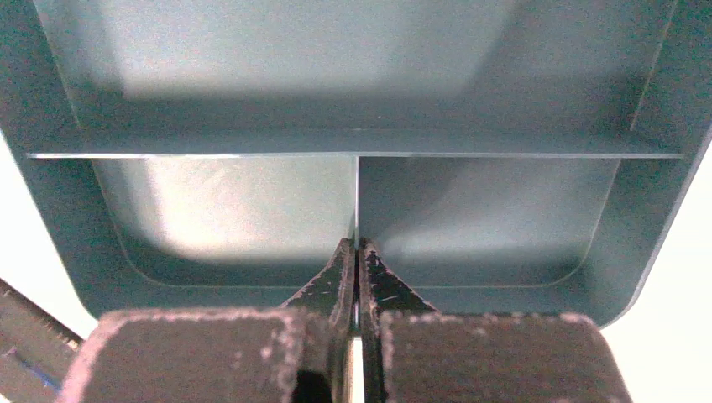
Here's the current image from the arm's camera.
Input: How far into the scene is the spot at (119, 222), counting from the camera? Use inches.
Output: 5.9 inches
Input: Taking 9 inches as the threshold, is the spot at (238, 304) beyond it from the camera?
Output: no
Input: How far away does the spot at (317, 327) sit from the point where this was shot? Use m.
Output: 0.037 meters
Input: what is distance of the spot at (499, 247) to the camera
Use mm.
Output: 161 millimeters
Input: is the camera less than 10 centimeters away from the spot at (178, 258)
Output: no
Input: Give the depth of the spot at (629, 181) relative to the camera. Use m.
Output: 0.139 meters
